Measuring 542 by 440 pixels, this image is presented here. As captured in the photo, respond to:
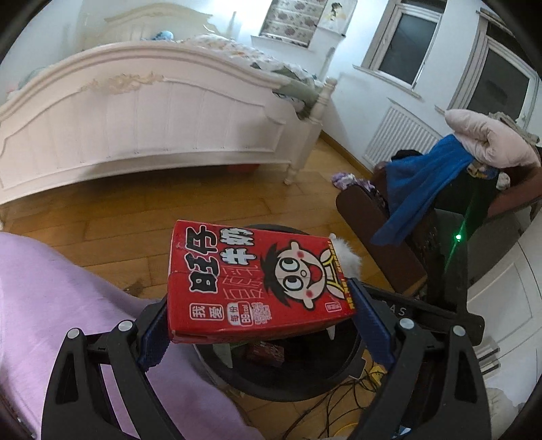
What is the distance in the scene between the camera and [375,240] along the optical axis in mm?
916

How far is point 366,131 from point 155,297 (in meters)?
2.050

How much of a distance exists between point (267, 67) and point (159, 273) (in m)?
1.074

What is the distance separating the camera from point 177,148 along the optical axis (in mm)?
825

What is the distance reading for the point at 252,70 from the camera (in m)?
0.666

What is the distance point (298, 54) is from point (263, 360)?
286.1cm

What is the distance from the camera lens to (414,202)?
2.392 ft

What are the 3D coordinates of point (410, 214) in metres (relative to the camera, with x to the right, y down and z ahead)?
(0.630, -0.051, 0.753)

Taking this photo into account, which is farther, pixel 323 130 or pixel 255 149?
pixel 323 130

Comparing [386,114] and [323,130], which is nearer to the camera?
[386,114]

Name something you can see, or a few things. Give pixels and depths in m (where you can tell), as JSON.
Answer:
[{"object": "lilac cloth", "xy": [51, 305]}, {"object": "red milk carton", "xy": [251, 278], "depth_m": 0.093}, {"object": "black round trash bin", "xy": [305, 389], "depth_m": 0.191}, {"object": "wooden floor", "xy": [169, 203], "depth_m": 0.922}, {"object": "white bed footboard", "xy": [142, 112], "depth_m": 0.617}]

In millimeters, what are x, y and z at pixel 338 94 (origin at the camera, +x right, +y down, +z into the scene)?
(798, -1458, 1881)

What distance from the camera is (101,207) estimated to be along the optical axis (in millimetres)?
773

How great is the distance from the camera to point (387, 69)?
141.1 cm

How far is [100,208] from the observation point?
769 millimetres

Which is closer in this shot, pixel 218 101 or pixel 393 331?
pixel 393 331

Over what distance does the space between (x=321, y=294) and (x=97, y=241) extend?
92.9 cm

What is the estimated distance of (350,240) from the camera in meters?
1.130
